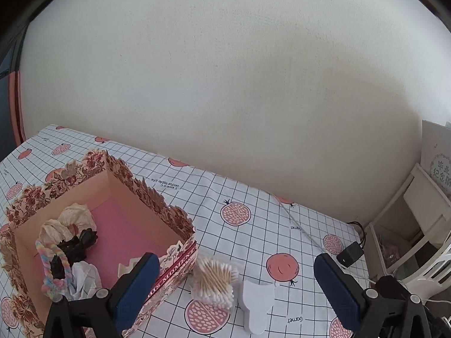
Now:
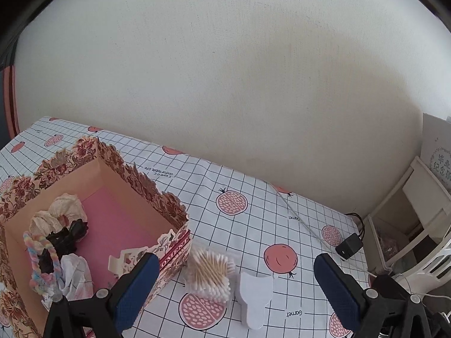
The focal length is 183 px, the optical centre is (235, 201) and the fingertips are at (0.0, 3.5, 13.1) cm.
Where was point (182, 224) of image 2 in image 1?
[189, 236]
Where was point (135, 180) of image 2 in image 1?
[144, 193]
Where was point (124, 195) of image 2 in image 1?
[132, 206]
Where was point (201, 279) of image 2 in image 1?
[206, 287]
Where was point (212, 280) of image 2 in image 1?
[217, 287]
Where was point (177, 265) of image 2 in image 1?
[183, 273]
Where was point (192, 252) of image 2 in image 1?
[197, 261]
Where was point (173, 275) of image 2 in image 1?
[179, 282]
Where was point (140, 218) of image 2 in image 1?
[148, 228]
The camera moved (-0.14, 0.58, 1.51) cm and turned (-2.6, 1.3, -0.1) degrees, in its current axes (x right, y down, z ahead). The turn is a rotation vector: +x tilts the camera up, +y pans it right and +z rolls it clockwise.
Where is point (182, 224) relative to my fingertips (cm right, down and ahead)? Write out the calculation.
Match in image 1: (189, 236)
Lens distortion: small
With the camera's turn undone = (189, 236) rotated by (2.6, -1.3, 0.1) degrees = (185, 228)
Shift in y = 228 - 224 = 4 px, too small to triangulate
Depth ≈ 19.5 cm
Right of the camera ≈ -5.9 cm
Down from the camera ≈ 2.5 cm
From the fingertips = (right, down, depth) - fingertips = (-5.9, 2.5, 19.5) - (0.0, 3.5, 13.1) = (-5.9, -1.0, 6.4) cm
Between the fingers? no
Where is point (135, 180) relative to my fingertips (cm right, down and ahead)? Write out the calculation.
Match in image 1: (144, 193)
Lens distortion: too large to triangulate
Depth ≈ 21.0 cm
Right of the camera ≈ -12.9 cm
Down from the camera ≈ -2.7 cm
From the fingertips = (right, down, depth) - fingertips = (-12.9, -2.7, 21.0) - (0.0, 3.5, 13.1) = (-12.9, -6.2, 7.9) cm
Between the fingers? no
